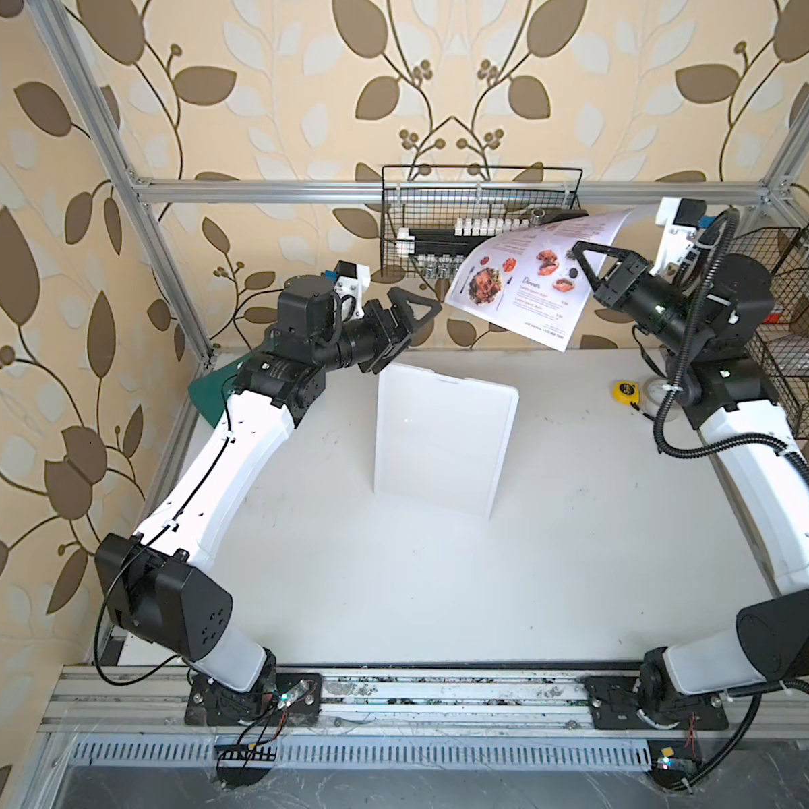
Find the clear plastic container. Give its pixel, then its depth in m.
(793, 357), 0.739 m
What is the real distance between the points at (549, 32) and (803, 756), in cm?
112.8
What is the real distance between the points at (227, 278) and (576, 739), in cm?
107.6
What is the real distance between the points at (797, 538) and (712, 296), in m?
0.24
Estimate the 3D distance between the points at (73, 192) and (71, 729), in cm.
83.6
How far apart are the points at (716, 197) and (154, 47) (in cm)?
99.9
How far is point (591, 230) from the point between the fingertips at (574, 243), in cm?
2.7
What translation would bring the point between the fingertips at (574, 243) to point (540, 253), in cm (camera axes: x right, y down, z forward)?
-3.6, 0.4, 3.5
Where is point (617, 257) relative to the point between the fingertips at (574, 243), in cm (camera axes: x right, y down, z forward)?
3.8, 3.0, -4.1
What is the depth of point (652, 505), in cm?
90.8
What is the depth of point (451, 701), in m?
0.76
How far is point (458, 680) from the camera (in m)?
0.79
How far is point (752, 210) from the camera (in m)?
0.94
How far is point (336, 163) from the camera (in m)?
0.91
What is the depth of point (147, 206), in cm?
97.0
